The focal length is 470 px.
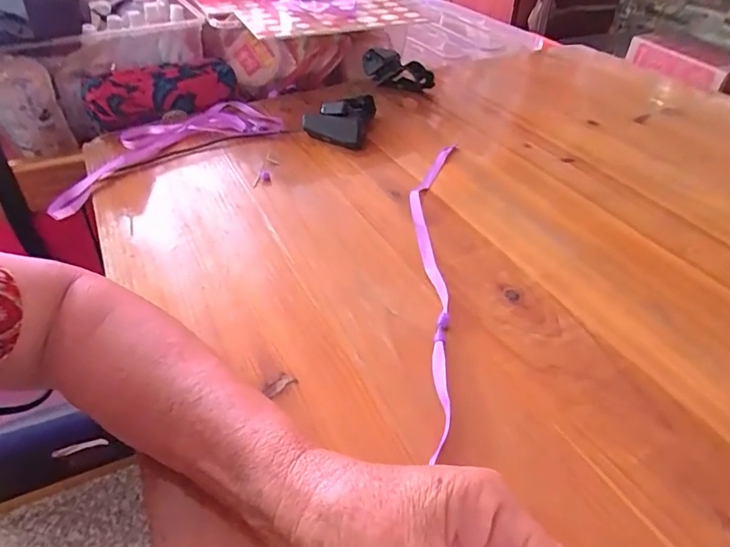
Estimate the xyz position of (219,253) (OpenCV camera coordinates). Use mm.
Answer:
(-126, -17, 409)

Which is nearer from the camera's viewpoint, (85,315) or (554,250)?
(85,315)

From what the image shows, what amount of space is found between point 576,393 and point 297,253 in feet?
0.78

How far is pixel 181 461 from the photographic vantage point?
0.23 m

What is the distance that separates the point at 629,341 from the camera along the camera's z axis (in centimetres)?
33.9

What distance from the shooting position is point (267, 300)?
0.36 metres

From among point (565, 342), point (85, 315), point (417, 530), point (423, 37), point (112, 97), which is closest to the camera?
point (417, 530)

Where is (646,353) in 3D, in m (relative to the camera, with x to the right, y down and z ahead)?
(0.197, 0.056, 0.332)

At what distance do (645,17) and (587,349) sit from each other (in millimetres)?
2627

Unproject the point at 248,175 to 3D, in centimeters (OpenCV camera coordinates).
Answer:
(-12.3, -10.3, 49.9)

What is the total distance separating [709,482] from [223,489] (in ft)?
0.85

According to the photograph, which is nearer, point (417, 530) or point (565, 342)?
point (417, 530)

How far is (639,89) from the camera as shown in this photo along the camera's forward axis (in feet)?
2.75

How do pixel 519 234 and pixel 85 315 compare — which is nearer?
pixel 85 315

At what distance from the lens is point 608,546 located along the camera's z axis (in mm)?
236

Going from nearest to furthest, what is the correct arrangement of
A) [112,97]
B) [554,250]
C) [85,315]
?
[85,315]
[554,250]
[112,97]

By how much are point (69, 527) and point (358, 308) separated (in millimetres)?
967

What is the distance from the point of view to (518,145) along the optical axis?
1.850 ft

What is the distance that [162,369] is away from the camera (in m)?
0.24

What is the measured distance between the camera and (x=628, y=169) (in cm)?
53.0

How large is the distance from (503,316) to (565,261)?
3.56 inches

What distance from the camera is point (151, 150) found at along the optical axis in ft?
1.80

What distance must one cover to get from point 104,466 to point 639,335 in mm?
1072
